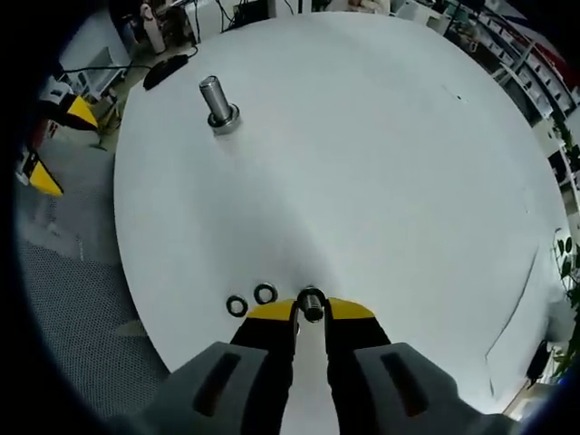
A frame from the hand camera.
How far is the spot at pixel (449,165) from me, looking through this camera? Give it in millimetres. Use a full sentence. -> The spot at pixel (449,165) has a depth from the camera of 181mm.
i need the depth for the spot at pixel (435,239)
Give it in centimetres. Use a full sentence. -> Seen from the camera, the spot at pixel (435,239) lies at a depth of 15.7cm.
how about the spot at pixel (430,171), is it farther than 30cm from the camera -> No.
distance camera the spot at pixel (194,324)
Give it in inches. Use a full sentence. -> The distance between the lens and the spot at pixel (194,324) is 5.4in.
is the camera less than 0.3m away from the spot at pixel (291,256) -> Yes.
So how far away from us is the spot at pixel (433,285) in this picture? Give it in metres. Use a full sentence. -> The distance from the camera to the spot at pixel (433,285) is 0.146m.
